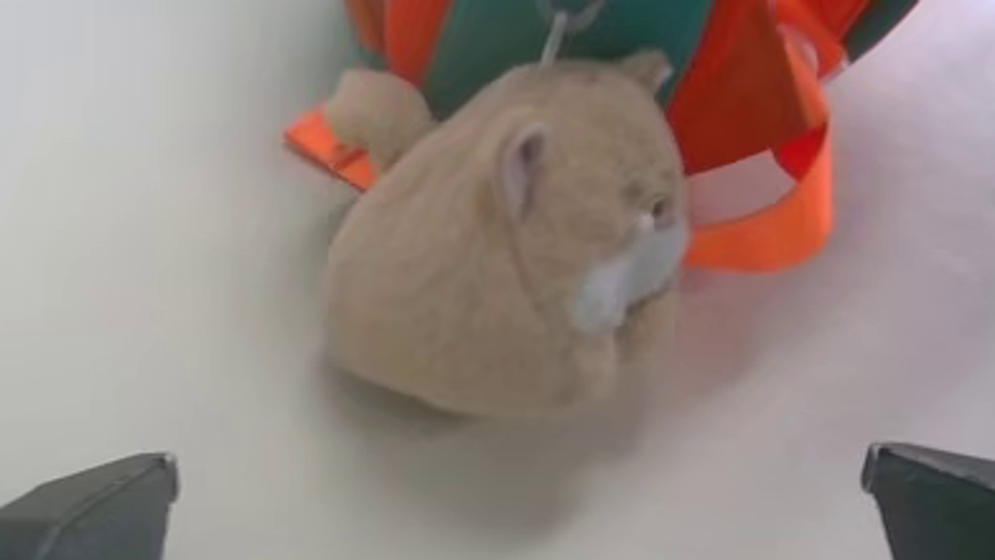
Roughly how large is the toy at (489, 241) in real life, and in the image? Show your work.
Physical size ≈ 6.9 cm
Edges: (330, 253), (685, 228)
Apparent size = √((685 − 330)² + (253 − 228)²) = 356 px
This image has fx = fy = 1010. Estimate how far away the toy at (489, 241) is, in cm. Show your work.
Depth = focal length × physical size ÷ apparent size = 1010 × 6.9 ÷ 356 = 19.6 cm
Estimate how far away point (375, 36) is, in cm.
23.7
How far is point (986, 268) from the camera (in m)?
0.307
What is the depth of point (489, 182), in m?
0.177
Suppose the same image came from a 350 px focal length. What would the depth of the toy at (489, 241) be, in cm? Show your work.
Depth = focal length × physical size ÷ apparent size = 350 × 6.9 ÷ 356 = 6.8 cm
